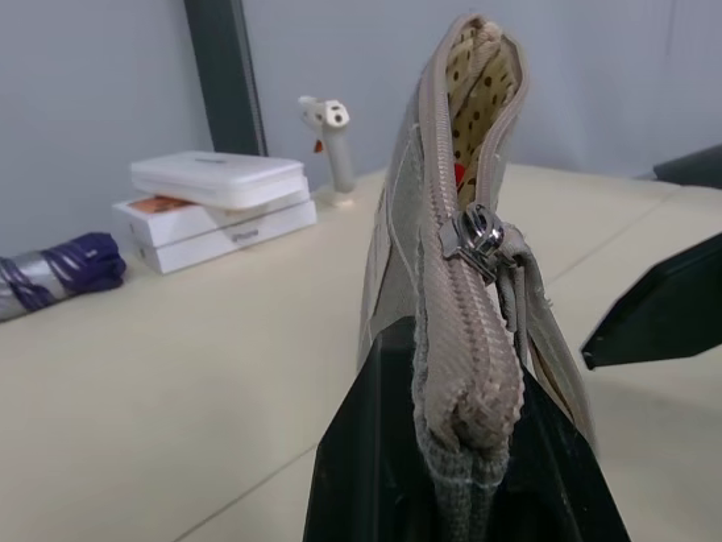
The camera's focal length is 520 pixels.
[request] Of the two, pixel (249,89) and pixel (92,241), which one is farther back?
[reply] pixel (249,89)
[request] Of the two, pixel (482,342) and pixel (12,280), which one is farther back?
[reply] pixel (12,280)
[request] Of the two, pixel (262,226) and pixel (666,342), which one is farther back?
[reply] pixel (262,226)
[request] Say the depth of pixel (618,239). Use cm. Just the number.
[reply] 47.0
[request] Straight-line distance, pixel (262,226) to pixel (618,239)? Use cm. Just the number.
[reply] 34.9
[request] Work out how far pixel (92,241) is from pixel (666,342). Use cm. Just the number.
[reply] 46.2
